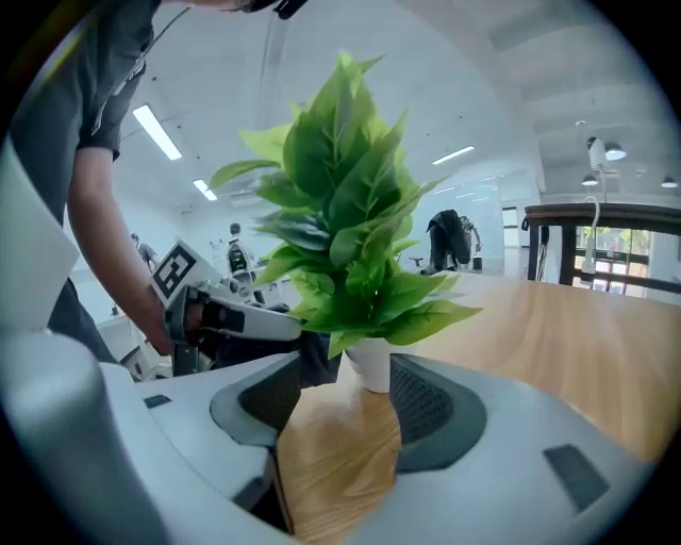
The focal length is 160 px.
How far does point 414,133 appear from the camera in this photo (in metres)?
3.188

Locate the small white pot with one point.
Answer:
(371, 363)

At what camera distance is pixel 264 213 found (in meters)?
4.584

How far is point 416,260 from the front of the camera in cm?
202.0
